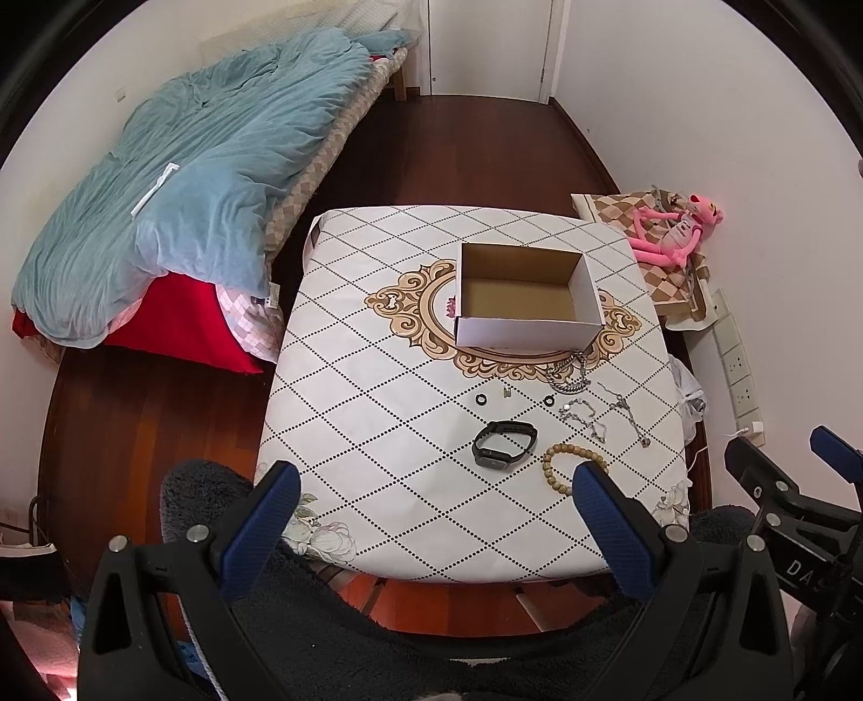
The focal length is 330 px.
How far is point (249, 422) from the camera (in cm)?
85.1
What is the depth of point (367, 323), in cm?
44.7
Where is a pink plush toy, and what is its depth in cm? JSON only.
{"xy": [681, 247], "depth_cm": 69.4}
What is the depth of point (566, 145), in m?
1.49
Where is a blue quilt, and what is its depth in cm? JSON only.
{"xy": [241, 125], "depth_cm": 56.7}
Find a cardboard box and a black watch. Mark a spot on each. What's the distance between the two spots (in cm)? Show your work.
Cardboard box: pixel (522, 297), depth ≈ 46.1 cm
Black watch: pixel (484, 456), depth ≈ 36.4 cm
Offset in the image plane ≈ 21.4 cm
Depth offset = 46.1 − 36.4 = 9.7 cm
Total distance = √(offset in the image plane² + depth offset²) = √(21.4² + 9.7²) = 23.5 cm
